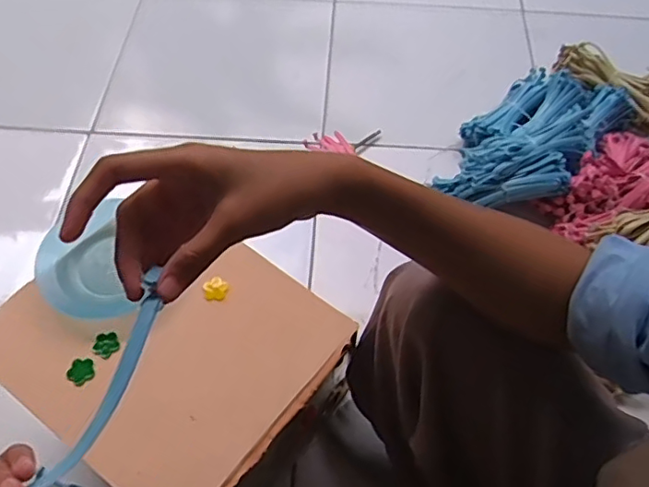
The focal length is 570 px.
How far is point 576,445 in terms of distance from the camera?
409 millimetres

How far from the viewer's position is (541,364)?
39.6 centimetres

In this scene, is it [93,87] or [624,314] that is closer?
[624,314]

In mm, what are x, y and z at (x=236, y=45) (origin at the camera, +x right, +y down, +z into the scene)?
(-308, -696, 2015)

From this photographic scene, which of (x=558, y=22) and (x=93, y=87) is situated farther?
(x=93, y=87)

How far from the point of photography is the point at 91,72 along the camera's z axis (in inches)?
49.97

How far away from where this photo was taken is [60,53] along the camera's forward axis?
1.224 meters

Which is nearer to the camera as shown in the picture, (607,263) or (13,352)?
(607,263)

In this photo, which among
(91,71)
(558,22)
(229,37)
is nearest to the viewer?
(558,22)

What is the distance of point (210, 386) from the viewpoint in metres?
0.514

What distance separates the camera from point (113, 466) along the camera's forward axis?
0.474m

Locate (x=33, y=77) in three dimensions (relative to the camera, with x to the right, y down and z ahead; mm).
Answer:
(-612, -349, 1229)

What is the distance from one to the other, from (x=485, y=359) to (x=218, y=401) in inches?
9.48

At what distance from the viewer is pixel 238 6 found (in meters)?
1.885

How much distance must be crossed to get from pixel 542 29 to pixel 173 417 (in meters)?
1.042

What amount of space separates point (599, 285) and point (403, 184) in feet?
0.436

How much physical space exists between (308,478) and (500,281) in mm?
442

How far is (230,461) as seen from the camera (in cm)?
47.9

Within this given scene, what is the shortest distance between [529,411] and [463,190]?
487 millimetres

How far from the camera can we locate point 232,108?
2.206 metres

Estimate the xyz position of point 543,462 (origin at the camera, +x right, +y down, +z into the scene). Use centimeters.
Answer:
(16.4, 16.4, 41.6)

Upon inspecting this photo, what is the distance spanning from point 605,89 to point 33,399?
3.066 feet

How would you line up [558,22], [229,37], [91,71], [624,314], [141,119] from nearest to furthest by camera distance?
[624,314] < [558,22] < [91,71] < [229,37] < [141,119]
